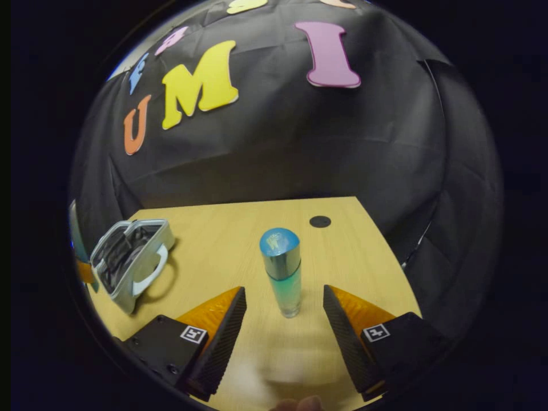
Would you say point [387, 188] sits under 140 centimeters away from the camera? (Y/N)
Y.

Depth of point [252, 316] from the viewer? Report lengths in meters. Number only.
0.263

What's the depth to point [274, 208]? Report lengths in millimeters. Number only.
614

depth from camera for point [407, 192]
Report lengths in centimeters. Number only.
58.7

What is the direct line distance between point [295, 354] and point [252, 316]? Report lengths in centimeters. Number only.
10.7

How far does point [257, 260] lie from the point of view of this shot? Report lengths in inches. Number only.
15.8

